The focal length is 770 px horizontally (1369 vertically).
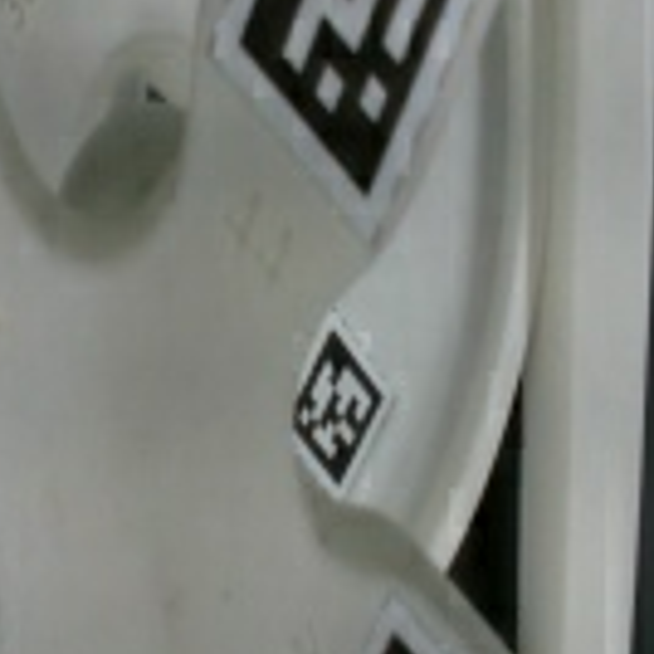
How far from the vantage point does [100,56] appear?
0.192 metres

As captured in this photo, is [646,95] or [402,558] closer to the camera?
[402,558]

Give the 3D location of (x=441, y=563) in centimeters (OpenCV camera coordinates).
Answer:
(3.3, 3.8, 22.6)

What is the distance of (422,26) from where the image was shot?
0.096 meters

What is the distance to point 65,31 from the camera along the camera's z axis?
19.0cm

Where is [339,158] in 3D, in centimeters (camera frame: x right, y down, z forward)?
(0.2, -1.2, 9.7)

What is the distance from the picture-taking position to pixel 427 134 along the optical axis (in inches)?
3.90

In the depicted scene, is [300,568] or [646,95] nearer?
[300,568]

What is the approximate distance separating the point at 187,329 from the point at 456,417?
14.0 cm

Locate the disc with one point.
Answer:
(431,368)

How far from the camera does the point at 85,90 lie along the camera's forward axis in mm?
193

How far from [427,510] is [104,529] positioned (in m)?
0.142

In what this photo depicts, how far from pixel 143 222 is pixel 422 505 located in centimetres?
14.9

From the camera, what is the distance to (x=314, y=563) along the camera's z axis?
108 millimetres

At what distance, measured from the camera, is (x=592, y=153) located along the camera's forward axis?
19.6 cm

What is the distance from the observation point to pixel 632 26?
19.1 centimetres

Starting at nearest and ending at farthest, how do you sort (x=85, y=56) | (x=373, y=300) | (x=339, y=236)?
(x=339, y=236) < (x=85, y=56) < (x=373, y=300)

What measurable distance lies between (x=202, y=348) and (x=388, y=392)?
0.435 feet
